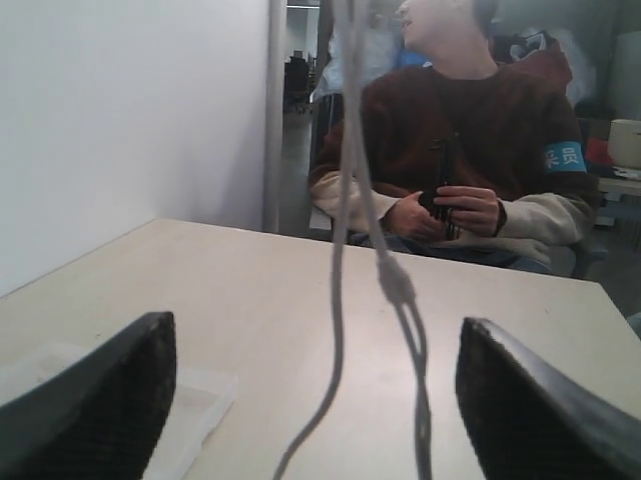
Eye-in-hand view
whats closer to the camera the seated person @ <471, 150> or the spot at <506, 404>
The spot at <506, 404>, it seems.

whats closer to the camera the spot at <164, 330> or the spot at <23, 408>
The spot at <23, 408>, it seems.

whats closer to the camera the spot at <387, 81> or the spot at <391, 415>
The spot at <391, 415>, it seems.

